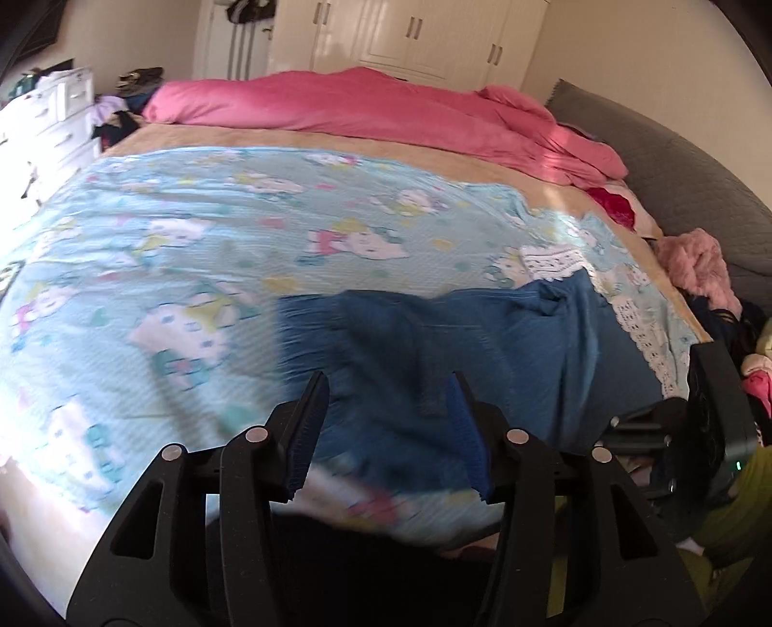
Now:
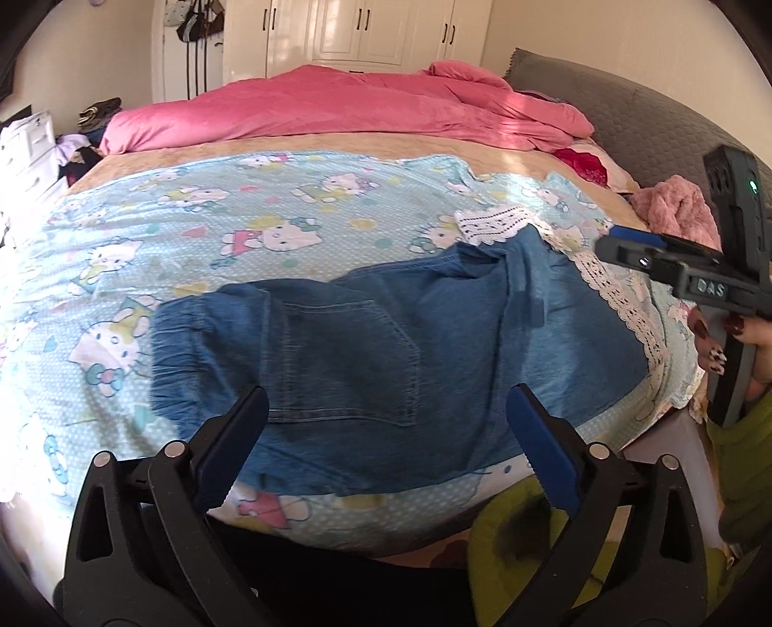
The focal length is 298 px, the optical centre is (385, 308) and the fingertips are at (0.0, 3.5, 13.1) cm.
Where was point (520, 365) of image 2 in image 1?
[581, 396]
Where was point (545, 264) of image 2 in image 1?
[595, 306]
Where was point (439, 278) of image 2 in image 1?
[519, 310]
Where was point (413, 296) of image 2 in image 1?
[502, 323]
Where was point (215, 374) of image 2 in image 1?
[362, 376]
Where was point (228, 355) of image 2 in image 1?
[372, 359]
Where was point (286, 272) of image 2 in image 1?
[377, 281]
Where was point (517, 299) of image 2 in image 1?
[577, 337]
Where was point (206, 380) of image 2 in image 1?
[352, 380]
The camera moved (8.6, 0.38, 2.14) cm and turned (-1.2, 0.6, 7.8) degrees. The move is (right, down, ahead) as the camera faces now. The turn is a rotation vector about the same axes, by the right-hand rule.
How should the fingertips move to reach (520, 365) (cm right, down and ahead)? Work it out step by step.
In image 1: (581, 396)
Lens distortion: too large to triangulate
Depth ≈ 22.7 cm
Right of the camera ≈ 11.2 cm
Down from the camera ≈ 4.8 cm
From the fingertips = (right, down, depth) − fingertips = (11.2, 4.8, 22.7) − (0.0, 3.5, 13.1) = (11.2, 1.3, 9.6) cm
Between the fingers? no
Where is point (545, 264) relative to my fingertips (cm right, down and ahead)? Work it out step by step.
In image 1: (595, 306)
Lens distortion: too large to triangulate
Depth ≈ 30.2 cm
Right of the camera ≈ 18.3 cm
Down from the camera ≈ -5.0 cm
From the fingertips = (right, down, depth) − fingertips = (18.3, -5.0, 30.2) − (0.0, 3.5, 13.1) = (18.3, -8.5, 17.1) cm
Between the fingers? no
